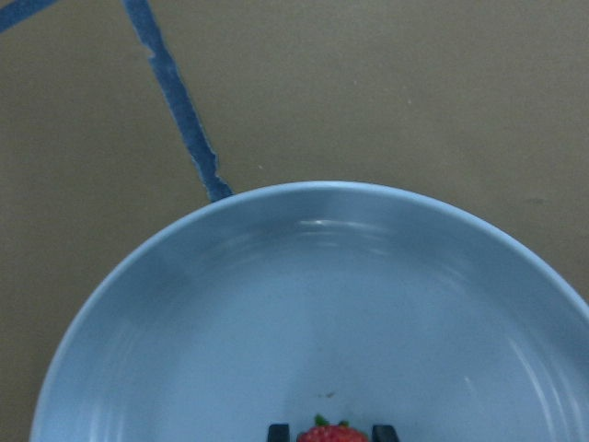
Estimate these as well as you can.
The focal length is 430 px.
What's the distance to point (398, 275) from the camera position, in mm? About 153 mm.
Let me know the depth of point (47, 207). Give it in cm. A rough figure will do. About 18 cm.
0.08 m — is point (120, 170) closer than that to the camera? No.
